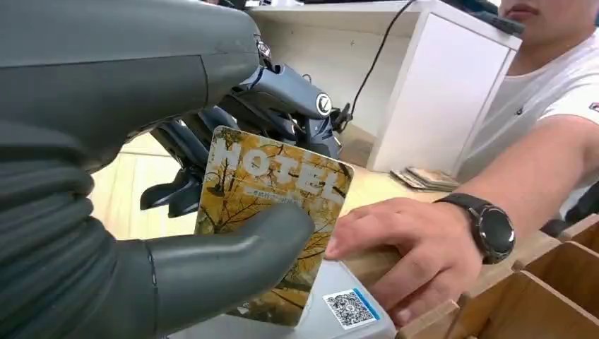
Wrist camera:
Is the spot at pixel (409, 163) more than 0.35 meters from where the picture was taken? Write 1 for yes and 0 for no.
1

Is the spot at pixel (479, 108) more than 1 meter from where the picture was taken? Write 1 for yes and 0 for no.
0

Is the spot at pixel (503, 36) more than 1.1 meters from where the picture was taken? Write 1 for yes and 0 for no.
0

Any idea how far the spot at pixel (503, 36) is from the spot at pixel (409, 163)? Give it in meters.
0.23

